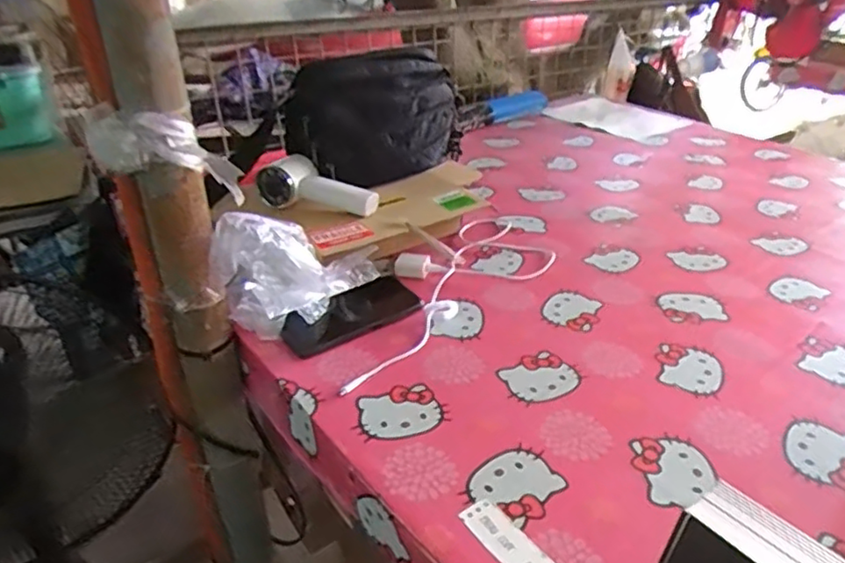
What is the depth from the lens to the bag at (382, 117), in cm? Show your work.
Opposite edges: (282, 117), (457, 117)
True span across the view ≈ 25.6 cm
Span in the image = 457 − 282 = 175 px
Focal length ≈ 640 px
Distance from the camera = focal length × true span ÷ span in the image = 640 × 25.6 ÷ 175 = 93.6 cm
